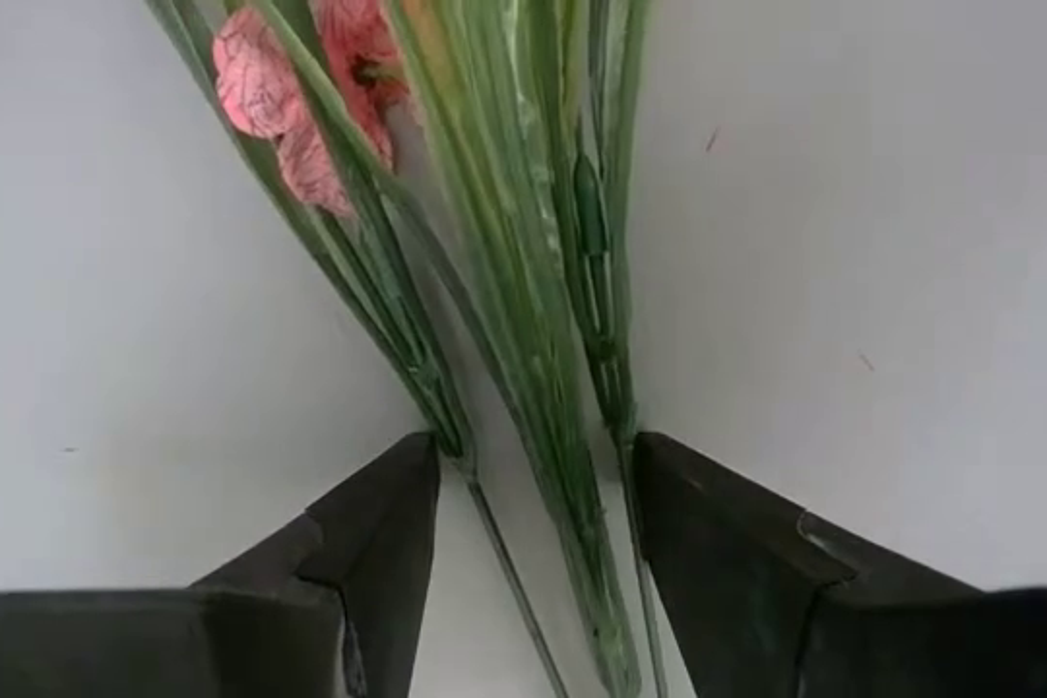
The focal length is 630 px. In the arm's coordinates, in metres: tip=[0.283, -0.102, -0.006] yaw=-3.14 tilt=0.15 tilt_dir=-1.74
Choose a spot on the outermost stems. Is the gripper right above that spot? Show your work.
Outermost stems: pixel (454, 450)
Spot straight below the gripper: (532, 459)
Gap right in the image ≈ -0.014 m
Gap up in the image ≈ 0.001 m
Image right, in the arm's axes = (cos(yaw), sin(yaw)) = (cos(-3.14), sin(-3.14)) = (-1.000, -0.002)
Image up, in the arm's axes = (-sin(yaw), cos(yaw)) = (0.002, -1.000)
Move = gap right × image right + gap up × image up = -0.014 × (-1.000, -0.002) + 0.001 × (0.002, -1.000) = (0.014, -0.001) m
New position = tip + move = (0.283, -0.102) + (0.014, -0.001) = (0.297, -0.103) m
Length of the move = √(0.014² + (-0.001)²) = 0.014 m
Lined up (within 0.02 m)? 0.014 < 0.02, so yes
